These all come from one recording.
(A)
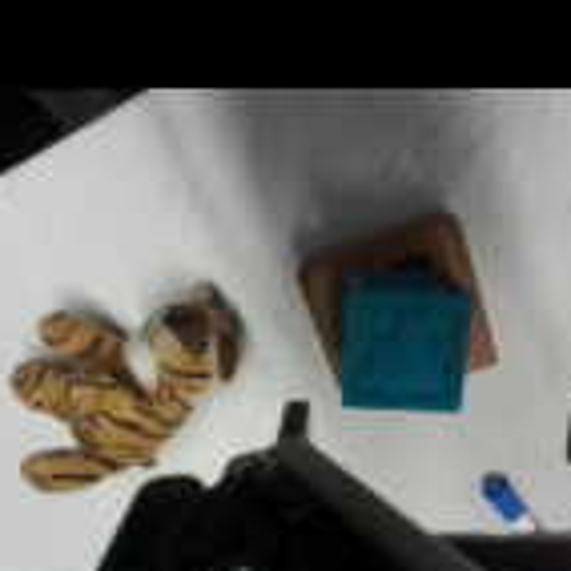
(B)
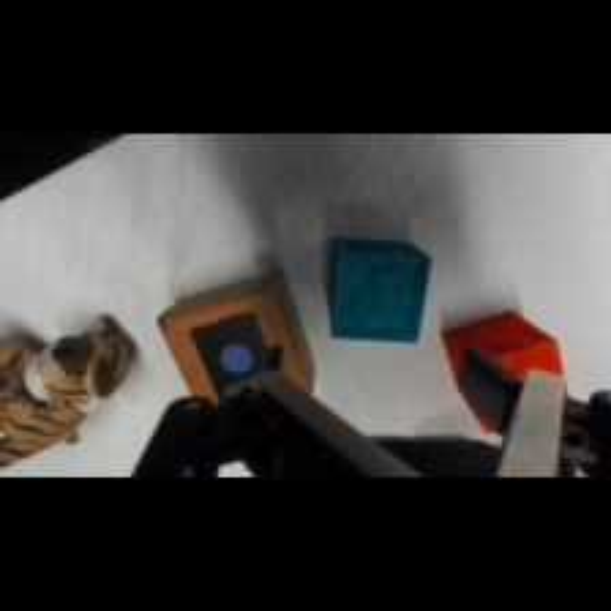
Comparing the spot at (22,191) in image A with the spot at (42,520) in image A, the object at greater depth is the spot at (42,520) in image A.
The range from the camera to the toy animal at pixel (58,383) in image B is 0.223 meters.
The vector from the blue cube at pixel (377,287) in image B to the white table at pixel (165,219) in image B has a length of 0.158 meters.
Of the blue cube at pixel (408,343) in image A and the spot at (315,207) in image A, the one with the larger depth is the spot at (315,207) in image A.
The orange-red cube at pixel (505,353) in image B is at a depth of 0.209 meters.
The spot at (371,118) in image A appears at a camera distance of 0.272 meters.
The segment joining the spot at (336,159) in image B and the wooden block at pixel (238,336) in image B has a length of 0.135 meters.
